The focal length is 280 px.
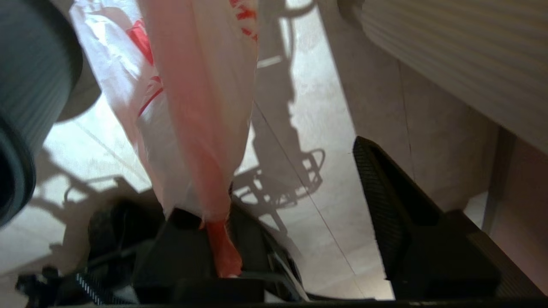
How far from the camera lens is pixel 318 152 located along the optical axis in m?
0.689

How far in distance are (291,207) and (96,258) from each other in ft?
1.544

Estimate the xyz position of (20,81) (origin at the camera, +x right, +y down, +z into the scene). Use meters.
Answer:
(-0.252, -0.073, 0.270)

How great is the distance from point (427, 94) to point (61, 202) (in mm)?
874

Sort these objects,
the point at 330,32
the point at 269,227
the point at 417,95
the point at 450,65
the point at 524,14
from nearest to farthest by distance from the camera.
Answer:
the point at 524,14, the point at 450,65, the point at 330,32, the point at 417,95, the point at 269,227

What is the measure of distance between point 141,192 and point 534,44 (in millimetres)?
681

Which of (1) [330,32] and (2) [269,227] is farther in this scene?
(2) [269,227]

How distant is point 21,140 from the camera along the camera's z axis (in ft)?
0.825

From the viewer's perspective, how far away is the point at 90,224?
57.1 cm

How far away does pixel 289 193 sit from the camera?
2.463 ft

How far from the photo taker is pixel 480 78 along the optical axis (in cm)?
24.7

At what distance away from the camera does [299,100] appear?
60.0 cm

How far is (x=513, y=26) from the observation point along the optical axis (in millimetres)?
212

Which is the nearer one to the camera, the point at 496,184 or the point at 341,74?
the point at 341,74

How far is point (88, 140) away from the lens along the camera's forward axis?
1.724ft

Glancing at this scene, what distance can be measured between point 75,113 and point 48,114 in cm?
20.0

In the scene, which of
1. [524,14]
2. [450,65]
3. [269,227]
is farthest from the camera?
[269,227]

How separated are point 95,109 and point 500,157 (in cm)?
104.3

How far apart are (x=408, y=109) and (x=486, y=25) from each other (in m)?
0.451

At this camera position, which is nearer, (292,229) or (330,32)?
(330,32)

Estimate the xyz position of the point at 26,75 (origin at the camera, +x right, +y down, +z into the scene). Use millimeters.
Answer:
(-258, -82, 283)

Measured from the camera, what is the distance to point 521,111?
0.217 m

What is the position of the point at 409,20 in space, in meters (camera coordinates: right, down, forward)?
(0.164, -0.163, 0.329)
